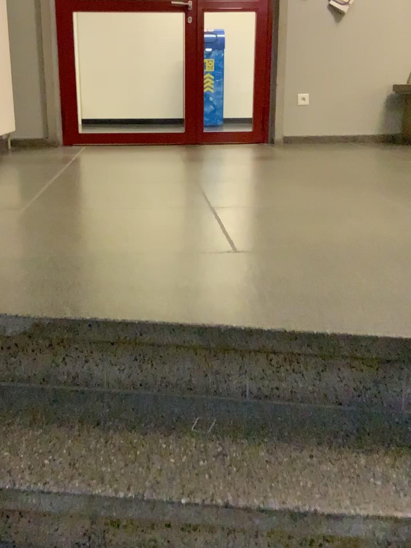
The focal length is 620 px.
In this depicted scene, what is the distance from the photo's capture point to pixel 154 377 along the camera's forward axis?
4.33 ft

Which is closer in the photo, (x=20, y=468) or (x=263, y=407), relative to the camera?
(x=20, y=468)

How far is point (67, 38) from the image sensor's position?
4.70 meters

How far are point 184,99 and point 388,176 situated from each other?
2.19 meters

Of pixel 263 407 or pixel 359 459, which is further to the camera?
pixel 263 407

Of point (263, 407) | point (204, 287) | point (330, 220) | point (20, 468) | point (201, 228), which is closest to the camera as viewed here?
point (20, 468)

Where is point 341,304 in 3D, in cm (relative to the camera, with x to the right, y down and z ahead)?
(30, 7, 138)

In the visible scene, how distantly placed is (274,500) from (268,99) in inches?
167

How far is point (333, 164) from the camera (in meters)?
3.70

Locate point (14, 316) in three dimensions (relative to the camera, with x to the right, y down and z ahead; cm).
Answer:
(-40, 9, 130)

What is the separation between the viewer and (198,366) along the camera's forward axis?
1302 mm

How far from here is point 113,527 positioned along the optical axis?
43.2 inches

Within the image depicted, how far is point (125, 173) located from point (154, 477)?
7.88ft

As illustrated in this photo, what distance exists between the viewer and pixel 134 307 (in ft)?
4.38

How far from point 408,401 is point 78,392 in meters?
0.67

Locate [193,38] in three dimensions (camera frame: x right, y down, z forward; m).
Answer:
(-0.10, -1.84, 4.78)

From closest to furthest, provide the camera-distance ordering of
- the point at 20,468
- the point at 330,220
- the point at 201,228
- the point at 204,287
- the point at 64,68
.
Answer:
the point at 20,468
the point at 204,287
the point at 201,228
the point at 330,220
the point at 64,68

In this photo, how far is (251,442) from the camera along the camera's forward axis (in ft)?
3.83

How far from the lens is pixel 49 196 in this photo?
2.58 meters

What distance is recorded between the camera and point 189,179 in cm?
307

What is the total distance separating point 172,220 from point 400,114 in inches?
127

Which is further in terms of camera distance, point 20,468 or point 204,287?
point 204,287

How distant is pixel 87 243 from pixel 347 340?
35.1 inches
